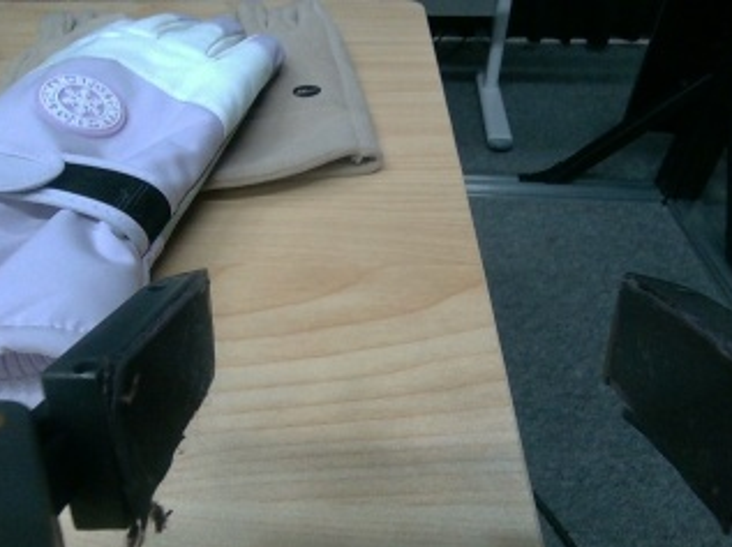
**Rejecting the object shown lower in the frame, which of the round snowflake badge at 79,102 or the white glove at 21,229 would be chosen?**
the round snowflake badge

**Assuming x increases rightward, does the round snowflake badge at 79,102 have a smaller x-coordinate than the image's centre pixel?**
yes

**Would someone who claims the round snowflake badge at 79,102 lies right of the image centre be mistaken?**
yes

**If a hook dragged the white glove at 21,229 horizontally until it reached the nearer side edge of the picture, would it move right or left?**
left

